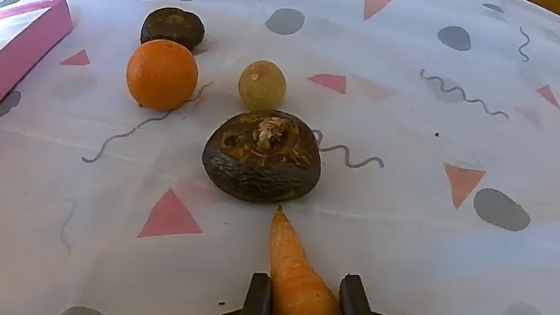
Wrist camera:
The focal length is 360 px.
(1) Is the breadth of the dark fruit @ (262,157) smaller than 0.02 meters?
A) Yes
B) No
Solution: B
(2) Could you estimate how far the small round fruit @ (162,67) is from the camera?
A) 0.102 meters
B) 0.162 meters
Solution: B
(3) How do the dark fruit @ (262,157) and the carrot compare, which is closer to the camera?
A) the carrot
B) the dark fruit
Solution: A
